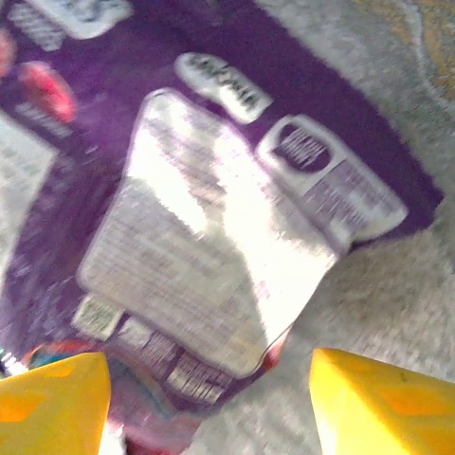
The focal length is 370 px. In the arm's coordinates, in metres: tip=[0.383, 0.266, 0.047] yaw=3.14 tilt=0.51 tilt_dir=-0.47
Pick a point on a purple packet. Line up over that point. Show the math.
Purple packet: at (173, 171)
Going straight down, the gripper lands at: (225, 349)
Offset right in the picture ≈ -0.009 m
Offset up in the picture ≈ 0.049 m
Picture right, in the arm's axes = (cos(yaw), sin(yaw)) = (cos(3.14), sin(3.14)) = (-1.000, 0.002)
Picture up, in the arm's axes = (-sin(yaw), cos(yaw)) = (-0.002, -1.000)
Move = offset right · picture right + offset up · picture up = -0.009 · (-1.000, 0.002) + 0.049 · (-0.002, -1.000) = (0.009, -0.049) m
Target = tip + move = (0.383, 0.266) + (0.009, -0.049) = (0.392, 0.217) m
Distance to move = √(0.009² + (-0.049)²) = 0.050 m
Already lined up (within 0.02 m)? 0.050 ≥ 0.02, so no
